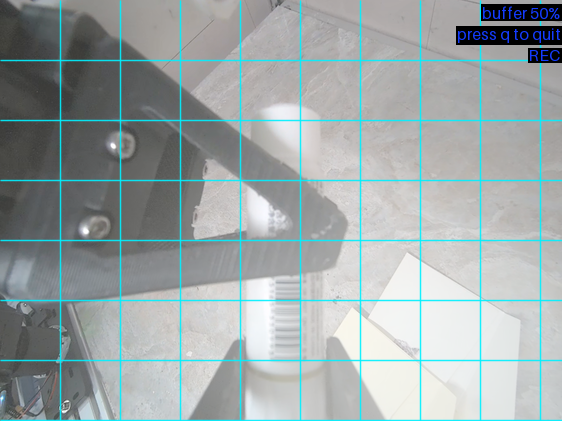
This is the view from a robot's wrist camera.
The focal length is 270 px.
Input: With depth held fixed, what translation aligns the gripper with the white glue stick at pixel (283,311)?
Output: 0.1 inches right, 0.9 inches up
